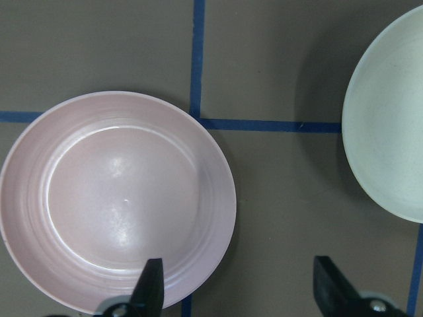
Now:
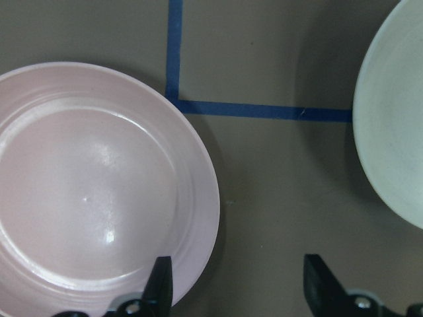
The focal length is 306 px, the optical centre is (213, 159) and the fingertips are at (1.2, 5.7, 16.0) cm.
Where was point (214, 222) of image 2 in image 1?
[231, 218]
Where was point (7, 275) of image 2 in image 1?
[57, 267]
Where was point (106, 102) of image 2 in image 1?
[142, 121]
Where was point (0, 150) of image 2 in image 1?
[55, 163]
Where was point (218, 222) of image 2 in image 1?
[234, 218]
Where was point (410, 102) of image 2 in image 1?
[389, 115]
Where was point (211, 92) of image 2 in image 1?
[227, 111]
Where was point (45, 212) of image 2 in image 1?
[89, 214]
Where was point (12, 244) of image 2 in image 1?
[62, 240]
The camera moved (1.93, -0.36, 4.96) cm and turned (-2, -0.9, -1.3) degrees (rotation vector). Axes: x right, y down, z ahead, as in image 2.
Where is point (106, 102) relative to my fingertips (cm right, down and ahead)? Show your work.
In image 1: (142, 121)
Lens distortion: small
With the camera's turn undone = (142, 121) rotated by (2, 0.9, 1.3) degrees = (148, 109)
Disparity in x = 148 - 106 = 42 px
Pixels from centre = 148 - 213 = -65 px
Depth = (focal length * move right - pixels from centre * move ahead) / disparity = (306 * 1.93 - (-65) * 4.96) / 42 = (590.58 - (-322.4)) / 42 = 912.98 / 42 = 21.7 cm
Right of the camera = (x - centre x) * depth / focal length = (106 - 213) * 21.7 / 306 = -7.6 cm
Down from the camera = (y - centre y) * depth / focal length = (102 - 159) * 21.7 / 306 = -4.0 cm
Offset = (right, down, depth) - fingertips = (-7.6, -4.0, 21.7) - (1.2, 5.7, 16.0) = (-8.8, -9.7, 5.7) cm
Between the fingers? no
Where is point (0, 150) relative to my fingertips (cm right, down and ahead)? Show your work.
In image 1: (55, 163)
Lens distortion: small
With the camera's turn undone = (55, 163) rotated by (2, 0.9, 1.3) degrees = (61, 149)
Disparity in x = 61 - 0 = 61 px
Pixels from centre = 61 - 213 = -152 px
Depth = (focal length * move right - pixels from centre * move ahead) / disparity = (306 * 1.93 - (-152) * 4.96) / 61 = (590.58 - (-753.92)) / 61 = 1344.5 / 61 = 22.0 cm
Right of the camera = (x - centre x) * depth / focal length = (0 - 213) * 22.0 / 306 = -15.3 cm
Down from the camera = (y - centre y) * depth / focal length = (150 - 159) * 22.0 / 306 = -0.6 cm
Offset = (right, down, depth) - fingertips = (-15.3, -0.6, 22.0) - (1.2, 5.7, 16.0) = (-16.5, -6.3, 6.0) cm
Between the fingers? no
